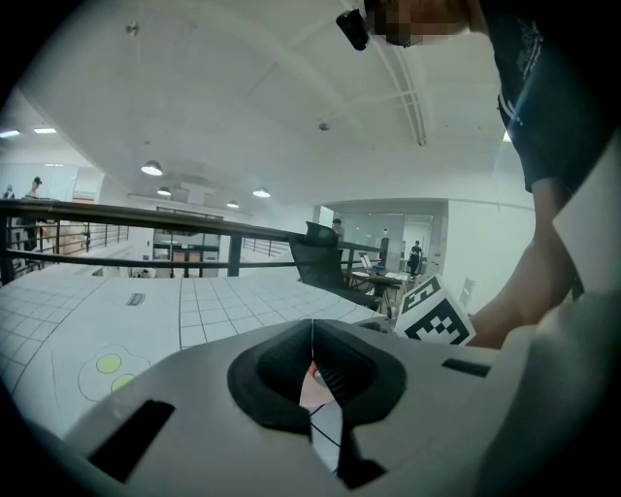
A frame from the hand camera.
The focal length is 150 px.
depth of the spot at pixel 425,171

239.8 centimetres

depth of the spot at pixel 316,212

440.5 centimetres

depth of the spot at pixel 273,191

518.2 centimetres

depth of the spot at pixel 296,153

382.5 centimetres

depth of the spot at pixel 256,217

579.6 centimetres

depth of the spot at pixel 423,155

237.5 centimetres

